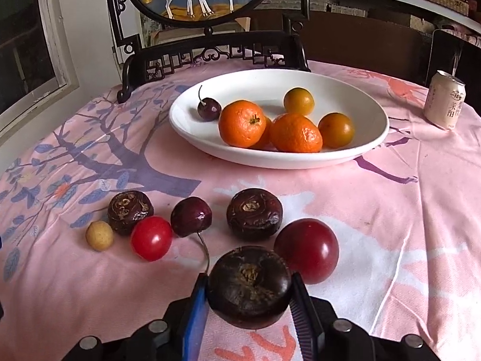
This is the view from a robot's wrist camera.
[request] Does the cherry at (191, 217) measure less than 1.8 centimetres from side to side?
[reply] no
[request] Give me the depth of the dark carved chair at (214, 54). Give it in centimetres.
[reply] 43 centimetres
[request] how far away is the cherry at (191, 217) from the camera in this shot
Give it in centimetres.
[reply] 16 centimetres
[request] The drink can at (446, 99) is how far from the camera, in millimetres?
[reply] 254 millimetres
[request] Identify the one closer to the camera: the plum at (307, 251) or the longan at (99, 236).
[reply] the plum
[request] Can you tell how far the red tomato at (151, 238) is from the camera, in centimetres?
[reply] 15 centimetres
